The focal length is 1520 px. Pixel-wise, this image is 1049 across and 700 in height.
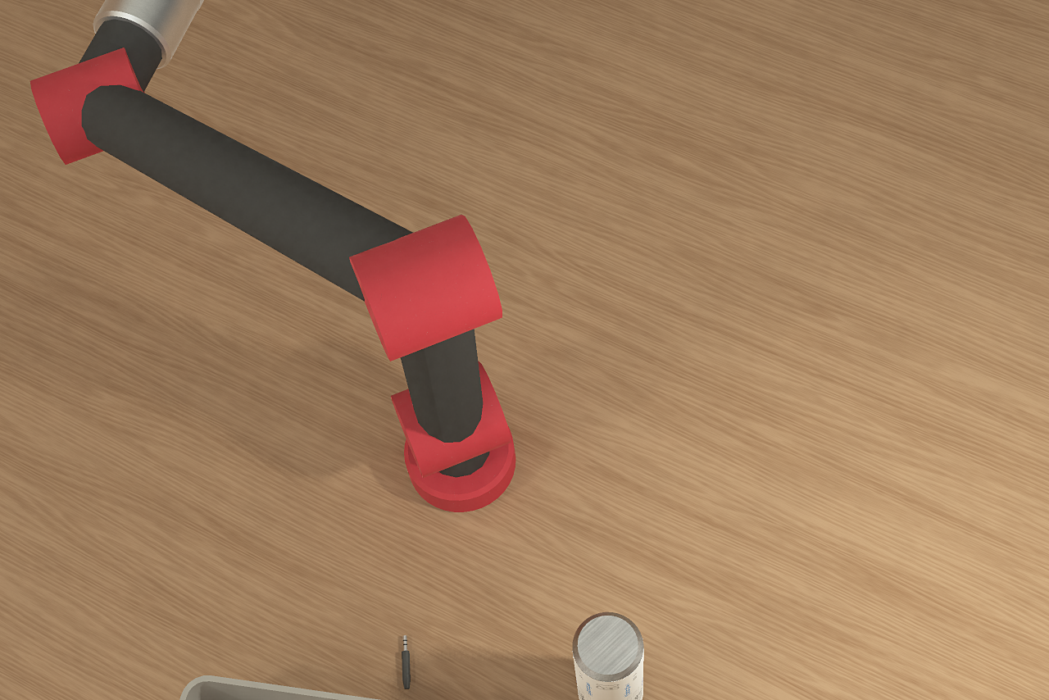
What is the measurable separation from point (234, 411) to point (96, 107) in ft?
1.054

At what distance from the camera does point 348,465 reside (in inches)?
53.32

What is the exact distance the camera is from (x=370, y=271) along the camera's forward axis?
96.3 cm

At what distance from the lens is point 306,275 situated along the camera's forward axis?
144.9cm

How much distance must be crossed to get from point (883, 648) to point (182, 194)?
0.668 meters

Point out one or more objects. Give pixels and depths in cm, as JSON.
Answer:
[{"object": "can", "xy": [608, 658], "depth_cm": 112.1}]

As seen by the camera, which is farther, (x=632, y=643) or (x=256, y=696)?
(x=256, y=696)

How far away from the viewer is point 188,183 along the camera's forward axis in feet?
3.666

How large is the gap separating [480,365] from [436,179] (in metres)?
0.300

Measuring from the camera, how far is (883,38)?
1534 millimetres

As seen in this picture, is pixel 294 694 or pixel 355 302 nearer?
pixel 294 694

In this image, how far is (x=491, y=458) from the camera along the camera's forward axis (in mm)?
1310

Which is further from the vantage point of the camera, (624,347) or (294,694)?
(624,347)

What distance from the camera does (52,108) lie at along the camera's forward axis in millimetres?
1201

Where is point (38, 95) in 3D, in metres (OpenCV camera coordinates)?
(-0.385, -0.202, 1.204)

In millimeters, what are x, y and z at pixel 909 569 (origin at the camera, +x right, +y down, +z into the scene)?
(323, 184, 1276)

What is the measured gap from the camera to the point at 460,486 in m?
1.300

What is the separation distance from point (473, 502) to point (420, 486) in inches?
1.85
